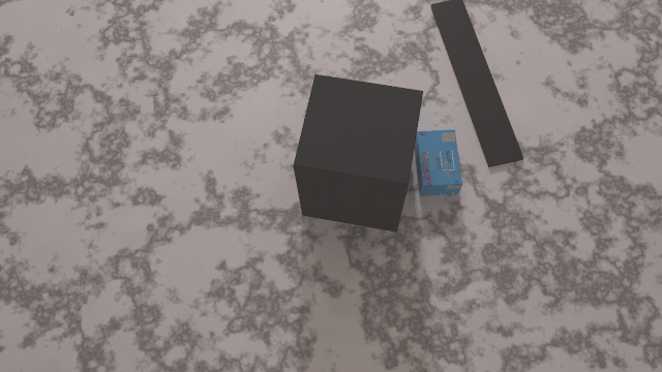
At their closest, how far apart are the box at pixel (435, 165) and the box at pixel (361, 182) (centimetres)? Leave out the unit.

0.4

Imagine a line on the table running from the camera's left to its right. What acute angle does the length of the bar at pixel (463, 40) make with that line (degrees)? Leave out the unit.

77

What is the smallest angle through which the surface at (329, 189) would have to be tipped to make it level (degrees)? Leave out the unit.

90

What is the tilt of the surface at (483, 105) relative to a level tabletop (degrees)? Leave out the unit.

0

